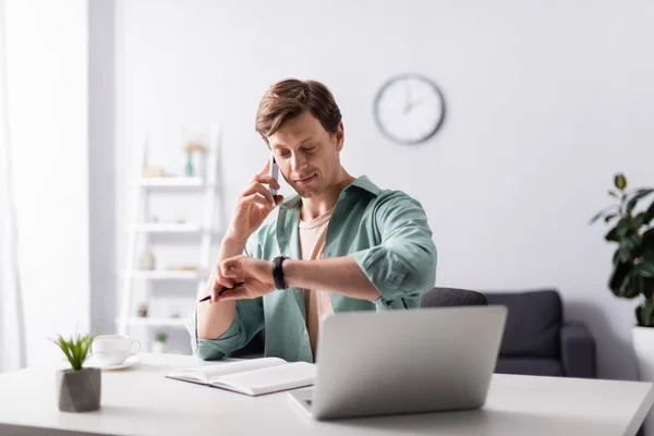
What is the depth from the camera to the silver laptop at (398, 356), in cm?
102.1
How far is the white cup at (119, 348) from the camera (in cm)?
150.2
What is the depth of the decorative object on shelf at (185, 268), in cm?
434.8
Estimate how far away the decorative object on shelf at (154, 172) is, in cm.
446.9
